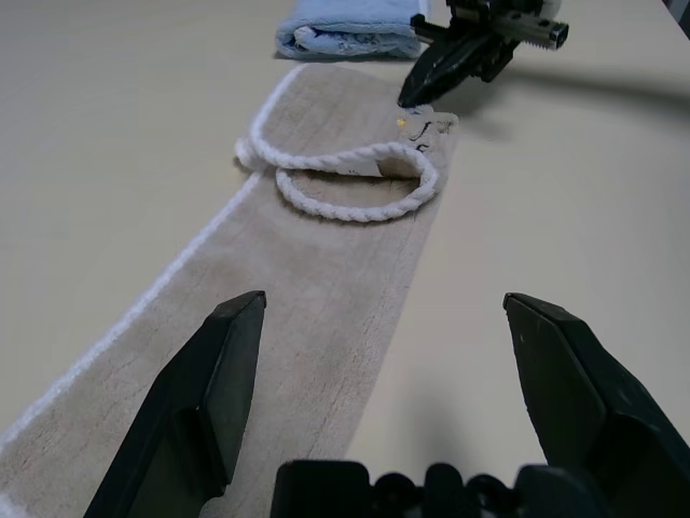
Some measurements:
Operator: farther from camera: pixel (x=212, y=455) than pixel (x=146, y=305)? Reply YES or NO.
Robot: NO
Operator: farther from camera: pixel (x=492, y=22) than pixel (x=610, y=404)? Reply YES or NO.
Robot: YES
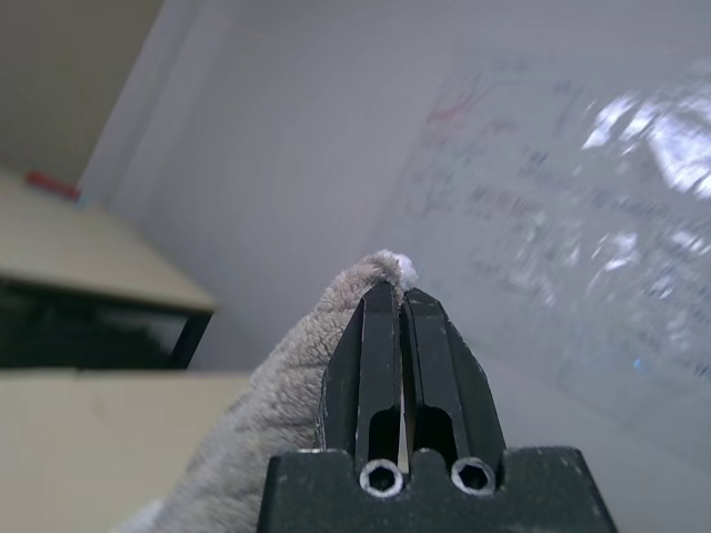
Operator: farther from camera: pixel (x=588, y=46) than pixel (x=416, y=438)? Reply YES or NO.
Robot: YES
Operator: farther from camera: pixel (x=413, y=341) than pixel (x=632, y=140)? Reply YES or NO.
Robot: NO
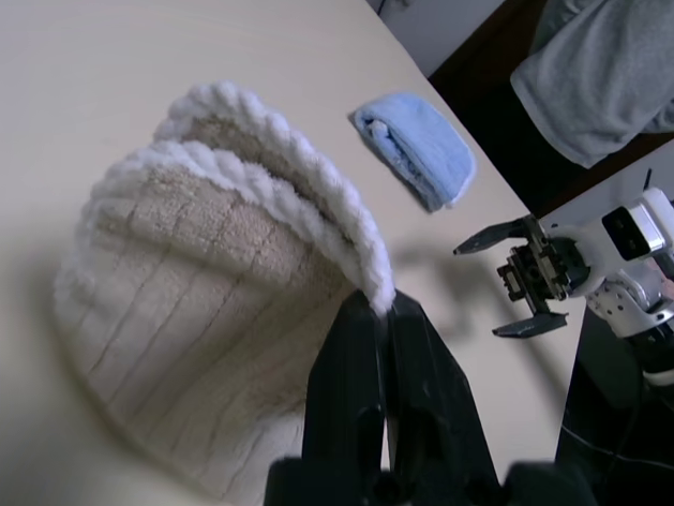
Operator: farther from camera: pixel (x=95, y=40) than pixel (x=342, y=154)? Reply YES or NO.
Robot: NO
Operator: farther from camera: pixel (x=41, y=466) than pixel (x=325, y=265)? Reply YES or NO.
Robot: YES
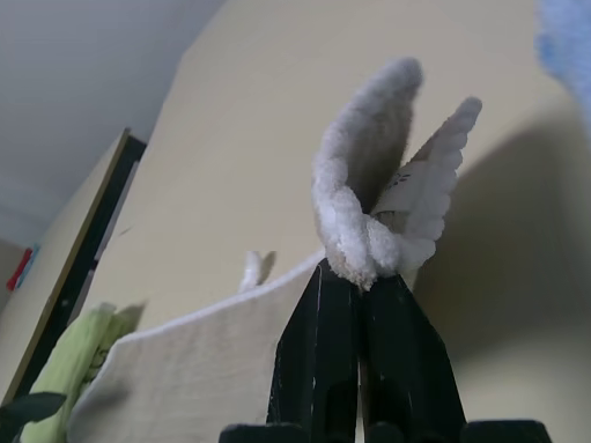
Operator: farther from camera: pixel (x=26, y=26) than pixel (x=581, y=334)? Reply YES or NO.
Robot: YES
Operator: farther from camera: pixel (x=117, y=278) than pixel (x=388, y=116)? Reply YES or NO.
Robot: YES
